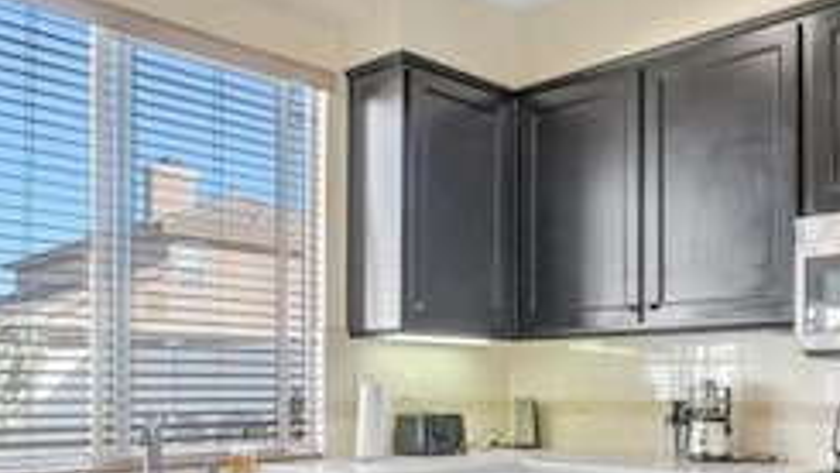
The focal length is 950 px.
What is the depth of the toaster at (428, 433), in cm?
378.0
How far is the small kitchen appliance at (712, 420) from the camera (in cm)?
348.2
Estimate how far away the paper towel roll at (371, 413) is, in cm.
363.7
